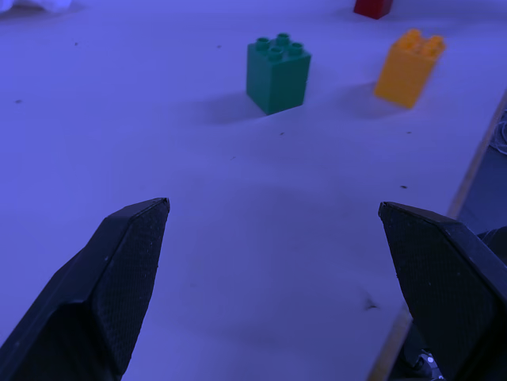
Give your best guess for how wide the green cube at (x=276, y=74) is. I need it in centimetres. ~4.3 centimeters
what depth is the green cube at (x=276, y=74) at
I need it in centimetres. ~20.2 centimeters
